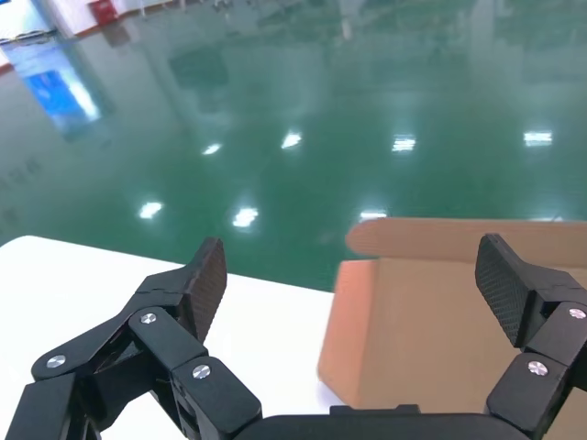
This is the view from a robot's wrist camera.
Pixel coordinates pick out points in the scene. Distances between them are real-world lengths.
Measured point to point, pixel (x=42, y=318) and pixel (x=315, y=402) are 50.9 centimeters apart.
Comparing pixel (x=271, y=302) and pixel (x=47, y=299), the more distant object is pixel (x=47, y=299).
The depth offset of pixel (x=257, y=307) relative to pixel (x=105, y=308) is -9.3 centimeters.
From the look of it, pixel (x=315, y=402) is 44.7 centimeters from the camera.
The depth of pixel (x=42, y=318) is 69.9 centimeters.
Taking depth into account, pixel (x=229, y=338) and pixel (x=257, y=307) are 5.7 centimeters apart.
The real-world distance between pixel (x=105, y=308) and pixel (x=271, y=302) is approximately 28.8 centimeters.
